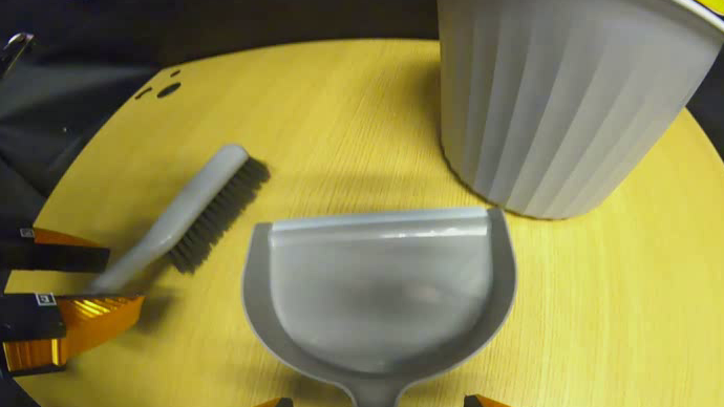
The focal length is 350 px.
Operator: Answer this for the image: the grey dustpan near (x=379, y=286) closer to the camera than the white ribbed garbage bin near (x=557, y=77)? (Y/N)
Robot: N.
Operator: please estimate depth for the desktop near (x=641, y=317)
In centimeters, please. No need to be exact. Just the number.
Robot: 19
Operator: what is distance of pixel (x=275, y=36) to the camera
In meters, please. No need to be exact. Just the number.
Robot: 0.56
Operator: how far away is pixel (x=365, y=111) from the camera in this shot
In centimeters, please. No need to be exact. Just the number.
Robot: 39
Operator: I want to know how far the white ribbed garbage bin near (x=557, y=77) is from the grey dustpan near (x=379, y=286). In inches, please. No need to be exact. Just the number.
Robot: 8
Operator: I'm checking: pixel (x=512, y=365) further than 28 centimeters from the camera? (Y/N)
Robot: N.
